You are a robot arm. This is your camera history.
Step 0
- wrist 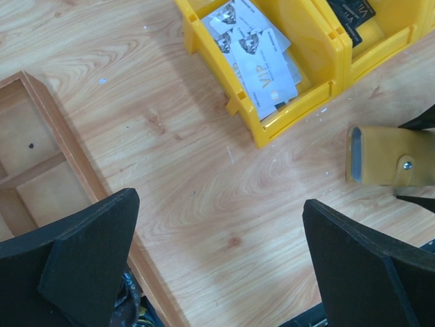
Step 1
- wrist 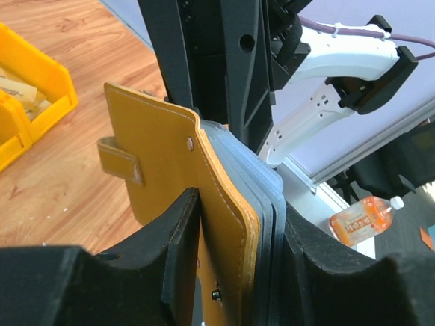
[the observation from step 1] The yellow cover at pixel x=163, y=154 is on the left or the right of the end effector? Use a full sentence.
To center on the yellow cover at pixel x=163, y=154, the arm must translate left.

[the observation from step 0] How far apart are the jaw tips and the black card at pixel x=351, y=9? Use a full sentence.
The gap from the gripper tips to the black card at pixel x=351, y=9 is around 0.343 metres.

